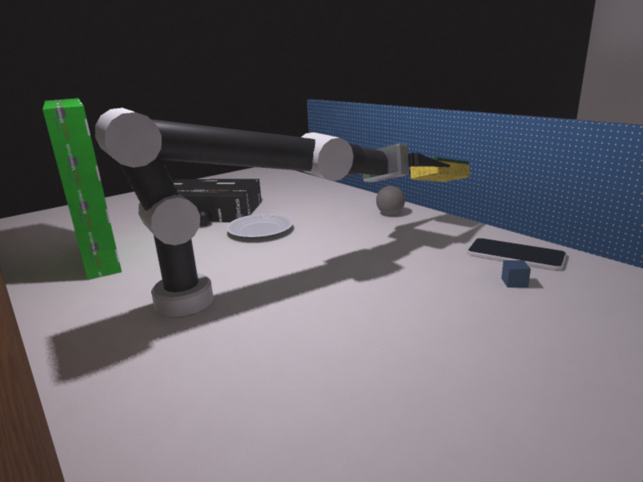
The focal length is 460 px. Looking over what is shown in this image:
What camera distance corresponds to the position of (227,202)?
1055 mm

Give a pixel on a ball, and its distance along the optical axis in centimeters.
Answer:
(390, 200), 103.2 centimeters

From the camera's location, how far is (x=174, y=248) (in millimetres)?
664

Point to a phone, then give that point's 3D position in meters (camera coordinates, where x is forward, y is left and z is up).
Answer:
(518,252), at (0.828, -0.352, -0.021)

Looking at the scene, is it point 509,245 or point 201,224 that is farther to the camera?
point 201,224

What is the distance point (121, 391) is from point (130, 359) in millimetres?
63

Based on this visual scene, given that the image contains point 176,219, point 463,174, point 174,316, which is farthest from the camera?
point 463,174

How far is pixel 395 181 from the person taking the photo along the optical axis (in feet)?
4.653

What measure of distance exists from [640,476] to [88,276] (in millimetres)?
820

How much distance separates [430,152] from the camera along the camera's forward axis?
50.36 inches

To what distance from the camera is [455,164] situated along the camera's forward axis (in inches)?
36.74

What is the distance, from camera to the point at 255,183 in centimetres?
115.5

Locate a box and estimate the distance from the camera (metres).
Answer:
(82, 185), 0.770 metres

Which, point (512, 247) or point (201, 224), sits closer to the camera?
point (512, 247)

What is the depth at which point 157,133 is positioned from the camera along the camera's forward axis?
1.949 feet

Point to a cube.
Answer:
(515, 273)

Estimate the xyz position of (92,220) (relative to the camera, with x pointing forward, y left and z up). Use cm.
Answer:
(79.5, 39.3, 3.5)

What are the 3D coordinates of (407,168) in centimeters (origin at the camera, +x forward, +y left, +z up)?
(81.9, -15.3, 12.9)

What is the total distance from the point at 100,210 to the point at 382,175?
49.8 cm

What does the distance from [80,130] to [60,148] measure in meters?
0.042

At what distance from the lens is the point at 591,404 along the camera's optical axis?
487mm
